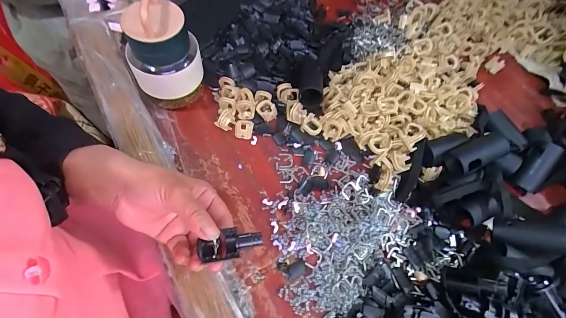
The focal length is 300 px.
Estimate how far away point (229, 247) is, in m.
0.244
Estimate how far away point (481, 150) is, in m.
0.338
